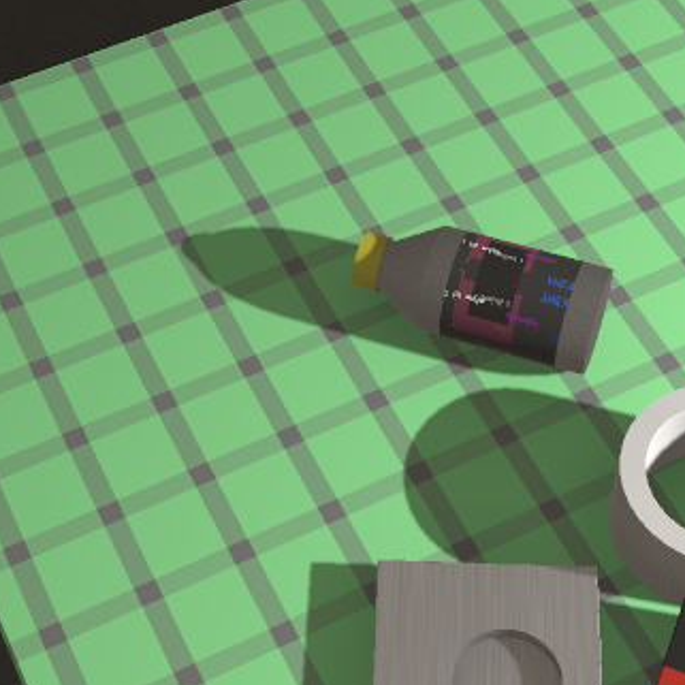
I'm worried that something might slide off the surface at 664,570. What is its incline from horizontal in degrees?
90

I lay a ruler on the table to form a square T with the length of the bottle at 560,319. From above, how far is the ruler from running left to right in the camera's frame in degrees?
68

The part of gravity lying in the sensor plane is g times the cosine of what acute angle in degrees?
55

